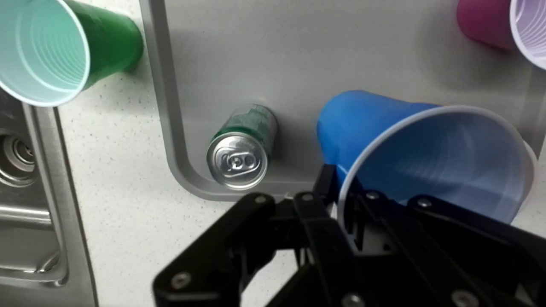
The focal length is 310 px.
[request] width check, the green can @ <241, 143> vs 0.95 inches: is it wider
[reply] yes
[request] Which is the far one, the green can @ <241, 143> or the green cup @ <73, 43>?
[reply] green cup
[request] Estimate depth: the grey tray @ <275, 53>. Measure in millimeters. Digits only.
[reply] 332
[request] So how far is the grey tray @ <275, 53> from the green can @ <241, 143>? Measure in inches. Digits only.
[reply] 4.9
